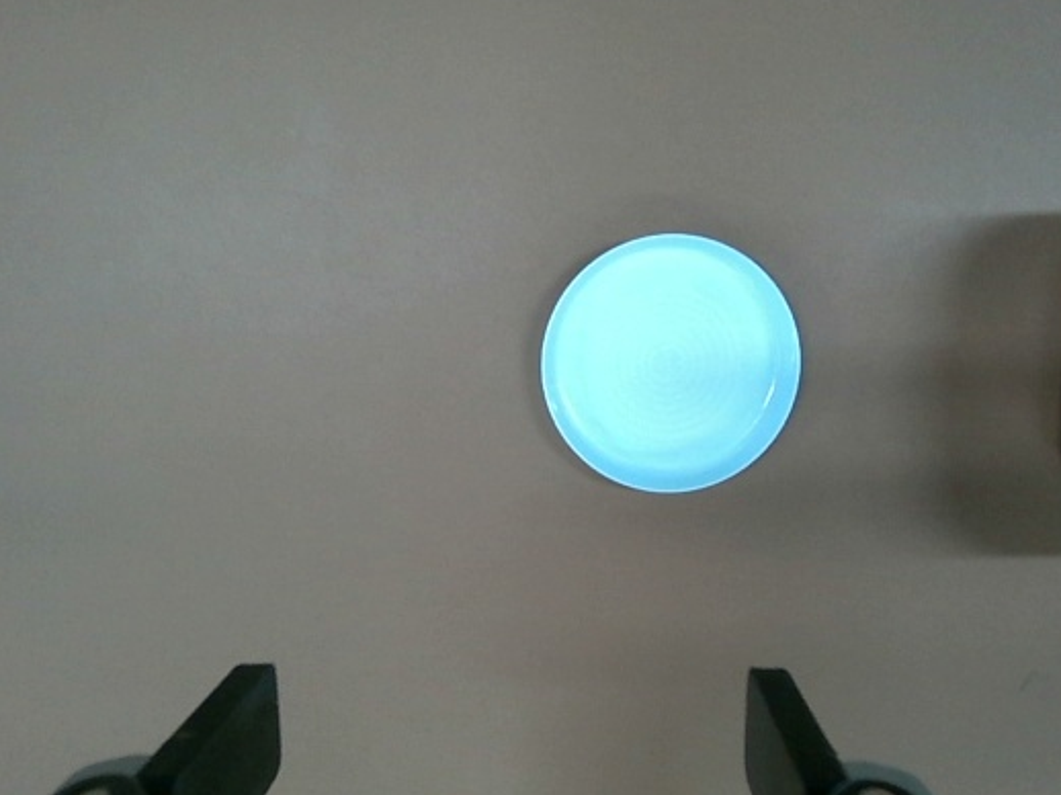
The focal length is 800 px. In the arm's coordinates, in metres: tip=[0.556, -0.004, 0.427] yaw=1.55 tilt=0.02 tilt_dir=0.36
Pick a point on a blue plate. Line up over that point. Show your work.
Blue plate: at (670, 351)
Where the gripper would land: (544, 434)
Error right in the image ≈ 0.094 m
Error up in the image ≈ 0.060 m
Image right, in the arm's axes = (cos(yaw), sin(yaw)) = (cos(1.55), sin(1.55)) = (0.021, 1.000)
Image up, in the arm's axes = (-sin(yaw), cos(yaw)) = (-1.000, 0.021)
Move = error right × image right + error up × image up = 0.094 × (0.021, 1.000) + 0.060 × (-1.000, 0.021) = (-0.058, 0.095) m
Target = tip + move = (0.556, -0.004) + (-0.058, 0.095) = (0.498, 0.091) m
Distance to move = √((-0.058)² + 0.095²) = 0.111 m
Lined up before the move (within 0.02 m)? 0.111 ≥ 0.02, so no
